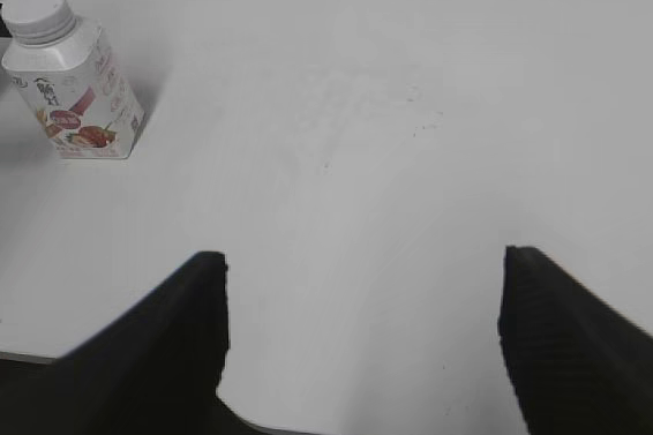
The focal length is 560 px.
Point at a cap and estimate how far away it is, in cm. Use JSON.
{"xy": [37, 14], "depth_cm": 35.7}
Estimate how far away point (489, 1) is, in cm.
55.3
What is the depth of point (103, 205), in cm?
41.8
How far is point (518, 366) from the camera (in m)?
0.111
